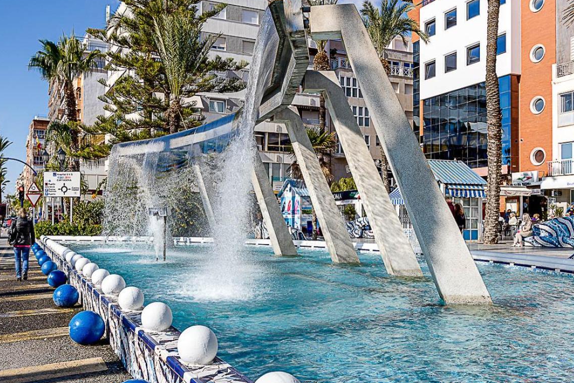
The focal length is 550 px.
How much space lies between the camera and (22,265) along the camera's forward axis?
39.1 ft

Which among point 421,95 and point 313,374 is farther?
point 421,95

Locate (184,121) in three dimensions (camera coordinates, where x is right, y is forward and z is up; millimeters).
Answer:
(-5327, 28403, 3621)

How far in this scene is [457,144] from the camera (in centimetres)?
4282

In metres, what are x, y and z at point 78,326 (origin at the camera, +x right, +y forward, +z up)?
(-2.26, 5.79, -1.46)

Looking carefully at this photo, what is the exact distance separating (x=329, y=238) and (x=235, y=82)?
18509mm

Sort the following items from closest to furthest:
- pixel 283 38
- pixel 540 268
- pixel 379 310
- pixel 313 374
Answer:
pixel 313 374 < pixel 379 310 < pixel 283 38 < pixel 540 268

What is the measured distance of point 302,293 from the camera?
344 inches

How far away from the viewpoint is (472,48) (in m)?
40.8

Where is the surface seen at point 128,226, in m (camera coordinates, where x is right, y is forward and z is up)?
(-7.67, 26.23, -1.69)

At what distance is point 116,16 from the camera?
29825 mm

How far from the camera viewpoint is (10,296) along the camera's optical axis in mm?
9754

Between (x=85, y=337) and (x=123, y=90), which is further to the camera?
(x=123, y=90)

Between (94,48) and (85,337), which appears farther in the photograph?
(94,48)

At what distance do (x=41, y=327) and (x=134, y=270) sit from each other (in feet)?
18.1

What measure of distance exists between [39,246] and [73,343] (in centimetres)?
1370

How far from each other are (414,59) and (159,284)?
52.2 meters

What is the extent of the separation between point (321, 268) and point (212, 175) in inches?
328

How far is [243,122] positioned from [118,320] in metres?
7.72

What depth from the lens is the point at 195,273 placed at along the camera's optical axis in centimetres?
1184

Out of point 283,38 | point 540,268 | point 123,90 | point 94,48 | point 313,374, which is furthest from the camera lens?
point 94,48

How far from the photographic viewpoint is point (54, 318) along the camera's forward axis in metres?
7.50

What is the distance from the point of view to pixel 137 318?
4745mm
